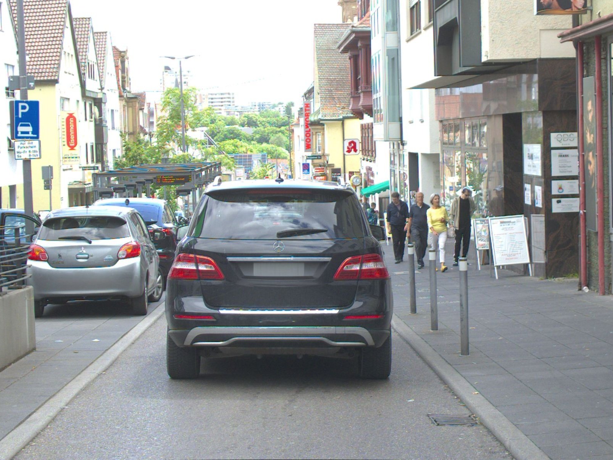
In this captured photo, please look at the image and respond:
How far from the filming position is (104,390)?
10.8 m

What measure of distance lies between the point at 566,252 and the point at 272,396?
493 inches

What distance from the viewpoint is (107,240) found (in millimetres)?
17334

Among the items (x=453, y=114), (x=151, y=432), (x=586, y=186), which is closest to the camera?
(x=151, y=432)

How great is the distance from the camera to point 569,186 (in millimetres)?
22012

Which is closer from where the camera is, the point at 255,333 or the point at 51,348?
the point at 255,333

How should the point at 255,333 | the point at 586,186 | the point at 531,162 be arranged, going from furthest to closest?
1. the point at 531,162
2. the point at 586,186
3. the point at 255,333

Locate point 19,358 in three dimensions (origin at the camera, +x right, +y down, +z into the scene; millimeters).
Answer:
(-2656, 1178, 12128)

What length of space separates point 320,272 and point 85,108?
69.8 metres

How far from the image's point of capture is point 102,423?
924 centimetres

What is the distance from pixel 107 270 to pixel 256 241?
7053mm

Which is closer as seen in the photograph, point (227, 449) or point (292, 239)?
point (227, 449)

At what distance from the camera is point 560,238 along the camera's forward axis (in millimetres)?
22082

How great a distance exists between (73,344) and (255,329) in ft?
14.2

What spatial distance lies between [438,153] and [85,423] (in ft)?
101

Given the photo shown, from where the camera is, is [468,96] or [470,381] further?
[468,96]

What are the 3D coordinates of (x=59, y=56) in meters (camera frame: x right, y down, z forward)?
(-13.87, -9.65, 73.54)

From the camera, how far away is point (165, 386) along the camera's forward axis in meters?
11.0

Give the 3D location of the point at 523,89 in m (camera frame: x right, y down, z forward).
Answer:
(4.01, -2.58, 24.26)

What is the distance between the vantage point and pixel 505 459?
795 cm

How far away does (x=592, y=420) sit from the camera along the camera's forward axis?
891 centimetres

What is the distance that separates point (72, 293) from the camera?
17234mm

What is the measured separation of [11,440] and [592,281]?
12.1 metres
